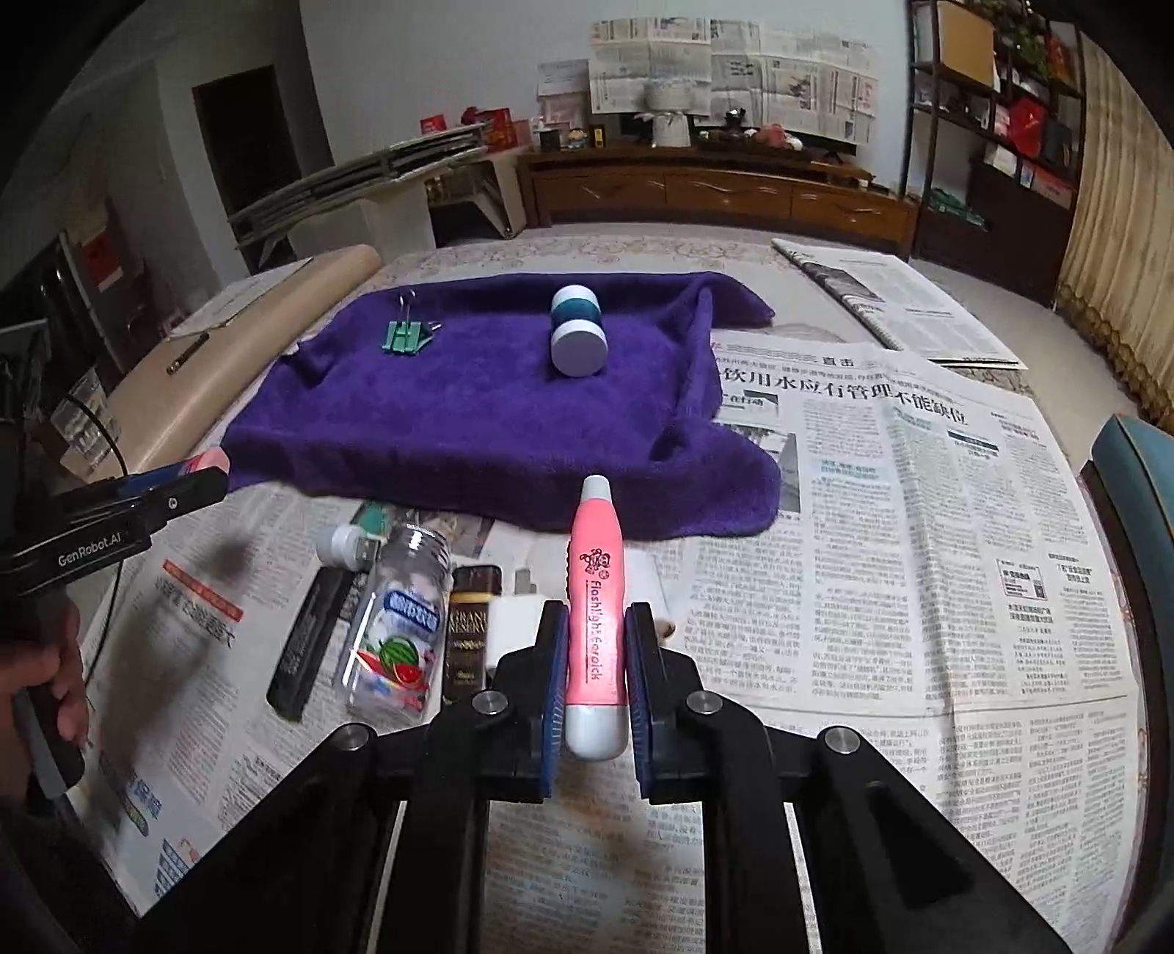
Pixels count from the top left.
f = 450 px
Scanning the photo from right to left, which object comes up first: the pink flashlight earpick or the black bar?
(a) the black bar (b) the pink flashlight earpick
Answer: (b)
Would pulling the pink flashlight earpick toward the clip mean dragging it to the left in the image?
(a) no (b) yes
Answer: (b)
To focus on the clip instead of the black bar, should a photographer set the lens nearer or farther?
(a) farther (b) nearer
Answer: (a)
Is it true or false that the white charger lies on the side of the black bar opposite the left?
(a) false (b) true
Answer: (b)
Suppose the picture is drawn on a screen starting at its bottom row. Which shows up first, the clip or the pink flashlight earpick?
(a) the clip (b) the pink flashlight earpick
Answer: (b)
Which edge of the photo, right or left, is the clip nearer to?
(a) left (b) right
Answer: (a)
